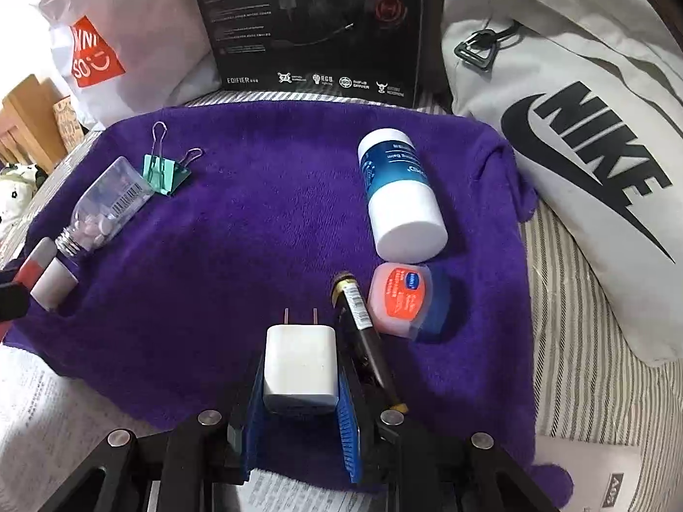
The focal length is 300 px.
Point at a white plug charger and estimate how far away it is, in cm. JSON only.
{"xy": [300, 367], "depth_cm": 10.3}
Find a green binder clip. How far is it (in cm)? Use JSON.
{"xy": [165, 174], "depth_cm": 19.3}
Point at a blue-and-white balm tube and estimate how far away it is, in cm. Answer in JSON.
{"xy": [397, 196], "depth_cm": 12.9}
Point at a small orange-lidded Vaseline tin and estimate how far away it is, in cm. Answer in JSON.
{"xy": [407, 301], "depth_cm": 11.9}
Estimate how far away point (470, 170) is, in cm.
15.1
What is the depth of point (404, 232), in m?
0.125
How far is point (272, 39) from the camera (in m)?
0.212
